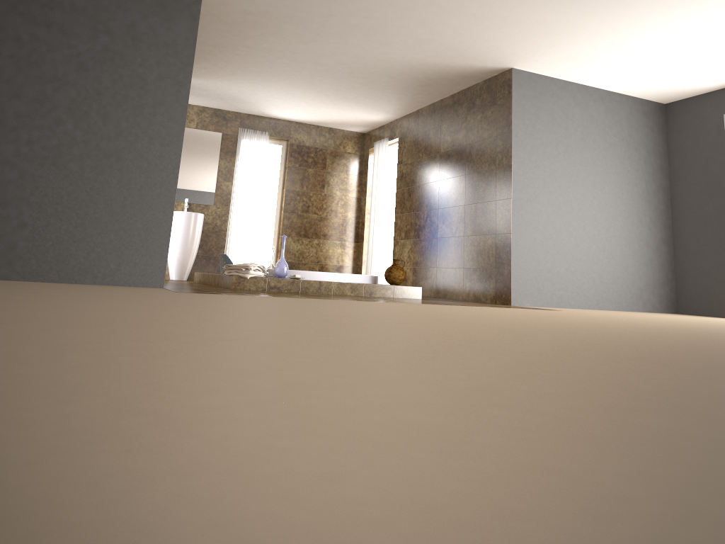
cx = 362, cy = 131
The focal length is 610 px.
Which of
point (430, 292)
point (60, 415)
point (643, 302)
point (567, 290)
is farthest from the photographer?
point (430, 292)

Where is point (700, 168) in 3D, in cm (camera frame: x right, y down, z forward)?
(387, 43, 700)

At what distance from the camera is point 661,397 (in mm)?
1034

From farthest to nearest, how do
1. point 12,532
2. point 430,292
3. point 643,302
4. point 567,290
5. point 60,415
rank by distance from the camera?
point 430,292 → point 643,302 → point 567,290 → point 60,415 → point 12,532

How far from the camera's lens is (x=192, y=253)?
822cm

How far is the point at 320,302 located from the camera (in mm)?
4059

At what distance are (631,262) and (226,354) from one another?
6.60m

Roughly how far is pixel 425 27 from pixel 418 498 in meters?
5.48

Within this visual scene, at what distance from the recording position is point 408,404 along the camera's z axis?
0.84 meters

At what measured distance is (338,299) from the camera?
461cm

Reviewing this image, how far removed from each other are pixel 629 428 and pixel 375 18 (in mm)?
5069

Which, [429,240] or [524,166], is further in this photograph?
[429,240]

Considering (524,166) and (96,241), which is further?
(524,166)

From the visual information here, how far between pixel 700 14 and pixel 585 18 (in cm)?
91

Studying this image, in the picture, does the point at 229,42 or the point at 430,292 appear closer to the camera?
the point at 229,42

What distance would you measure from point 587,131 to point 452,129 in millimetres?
1571

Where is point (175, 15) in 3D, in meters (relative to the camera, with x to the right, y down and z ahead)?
(-1.59, -0.99, 5.22)

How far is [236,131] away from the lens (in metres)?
9.17

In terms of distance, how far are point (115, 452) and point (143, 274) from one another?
4516 mm

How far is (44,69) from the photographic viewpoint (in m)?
4.71

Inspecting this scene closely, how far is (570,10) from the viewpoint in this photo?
524 centimetres

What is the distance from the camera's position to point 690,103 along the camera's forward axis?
7250 millimetres

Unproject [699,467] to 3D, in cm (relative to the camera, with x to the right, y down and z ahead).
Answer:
(34, 34, 61)
